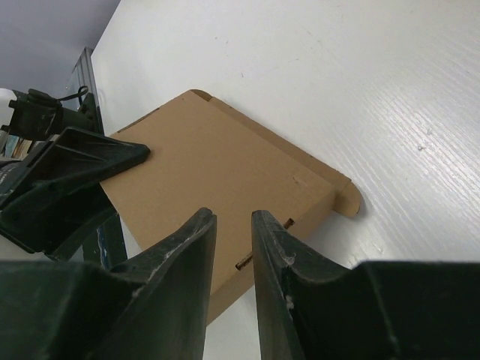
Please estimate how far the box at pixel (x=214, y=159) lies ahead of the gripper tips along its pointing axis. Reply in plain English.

The remaining forward travel before the fingers are even with the box at pixel (x=214, y=159) is 9.1 centimeters.

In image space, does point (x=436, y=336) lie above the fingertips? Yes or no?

No.

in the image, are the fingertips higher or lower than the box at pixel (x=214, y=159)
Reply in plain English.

In the image, the fingertips appear lower than the box at pixel (x=214, y=159).

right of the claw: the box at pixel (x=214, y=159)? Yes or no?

no

